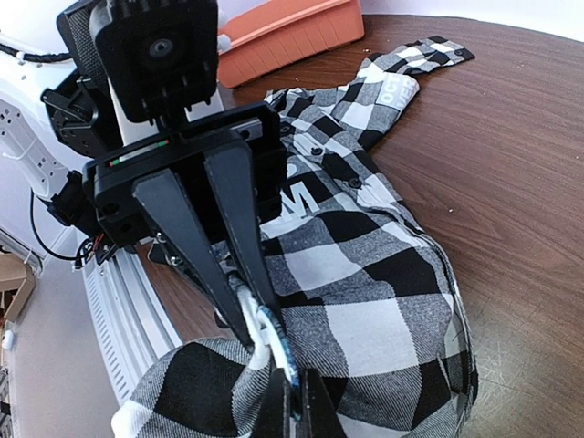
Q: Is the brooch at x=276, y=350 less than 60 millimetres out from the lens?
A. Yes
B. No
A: B
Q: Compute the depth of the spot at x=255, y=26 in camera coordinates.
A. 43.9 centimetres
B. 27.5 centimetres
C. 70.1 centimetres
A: C
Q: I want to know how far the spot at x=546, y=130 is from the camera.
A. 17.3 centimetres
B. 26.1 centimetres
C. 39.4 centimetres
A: B
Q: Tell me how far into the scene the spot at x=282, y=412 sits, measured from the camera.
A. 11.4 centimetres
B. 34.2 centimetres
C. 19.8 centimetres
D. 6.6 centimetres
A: D
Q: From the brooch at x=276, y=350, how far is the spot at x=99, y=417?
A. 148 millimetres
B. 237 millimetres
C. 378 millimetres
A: C
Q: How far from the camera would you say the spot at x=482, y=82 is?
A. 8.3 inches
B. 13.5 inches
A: B
